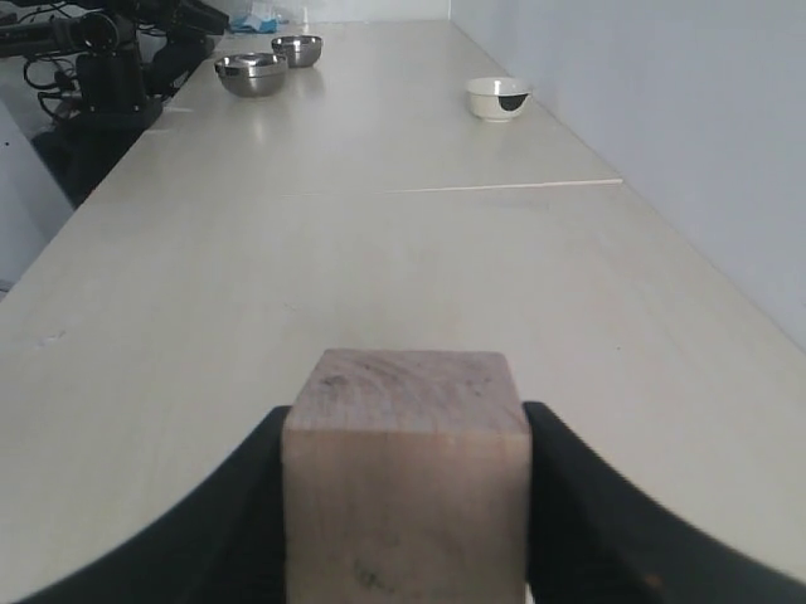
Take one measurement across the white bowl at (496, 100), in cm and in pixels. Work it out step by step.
Real span ≈ 9.9 cm
Edges: (469, 100), (525, 100)
Span in the image = 525 - 469 = 56 px
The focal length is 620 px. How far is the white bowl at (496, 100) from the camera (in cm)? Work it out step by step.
Distance from the camera = focal length · real span / span in the image = 620 · 9.9 / 56 = 109.6 cm
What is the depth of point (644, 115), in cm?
79.8
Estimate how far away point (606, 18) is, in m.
0.900
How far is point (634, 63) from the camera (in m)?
0.821
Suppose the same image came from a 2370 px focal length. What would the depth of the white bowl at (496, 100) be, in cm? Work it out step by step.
Distance from the camera = focal length · real span / span in the image = 2370 · 9.9 / 56 = 419.0 cm
